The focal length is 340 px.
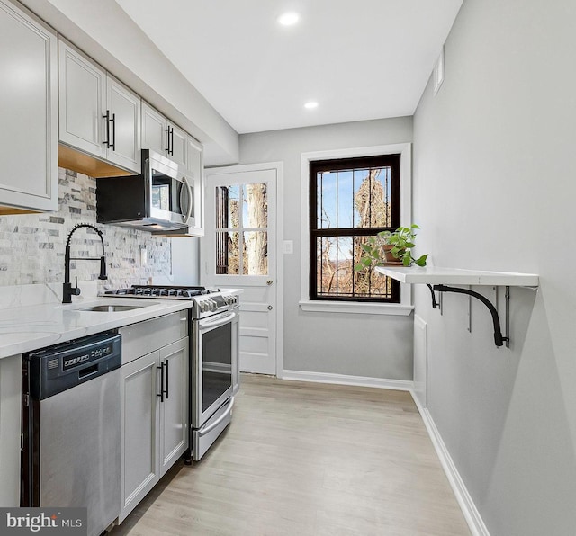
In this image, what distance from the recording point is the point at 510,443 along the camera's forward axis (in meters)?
1.24

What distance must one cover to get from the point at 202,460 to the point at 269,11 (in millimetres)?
2623

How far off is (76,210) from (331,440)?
225 centimetres

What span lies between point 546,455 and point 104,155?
7.55 ft

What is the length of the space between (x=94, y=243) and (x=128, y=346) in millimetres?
1106

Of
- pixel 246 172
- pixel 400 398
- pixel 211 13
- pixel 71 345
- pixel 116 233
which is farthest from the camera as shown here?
pixel 246 172

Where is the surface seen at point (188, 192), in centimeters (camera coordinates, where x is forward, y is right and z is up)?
(266, -77, 58)

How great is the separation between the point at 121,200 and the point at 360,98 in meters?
2.07

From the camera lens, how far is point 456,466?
185cm

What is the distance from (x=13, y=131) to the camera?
1393mm

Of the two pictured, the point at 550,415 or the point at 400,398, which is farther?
the point at 400,398

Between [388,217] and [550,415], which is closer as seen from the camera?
[550,415]

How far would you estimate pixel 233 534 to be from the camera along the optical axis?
1.51 metres

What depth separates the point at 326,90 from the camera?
2.74 metres

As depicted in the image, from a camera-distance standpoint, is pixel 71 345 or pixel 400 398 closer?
pixel 71 345

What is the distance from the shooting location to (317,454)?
85.0 inches

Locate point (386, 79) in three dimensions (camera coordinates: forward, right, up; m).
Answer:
(2.58, 0.74, 1.42)

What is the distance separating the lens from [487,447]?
146 centimetres

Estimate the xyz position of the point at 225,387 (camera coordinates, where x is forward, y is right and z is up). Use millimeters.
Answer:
(2457, -449, -856)

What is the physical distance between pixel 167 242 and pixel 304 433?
2019mm

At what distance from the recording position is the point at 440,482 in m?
1.88

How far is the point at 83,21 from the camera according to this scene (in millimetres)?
1567

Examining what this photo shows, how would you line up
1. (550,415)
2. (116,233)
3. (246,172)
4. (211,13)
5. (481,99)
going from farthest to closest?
(246,172) > (116,233) > (211,13) > (481,99) > (550,415)
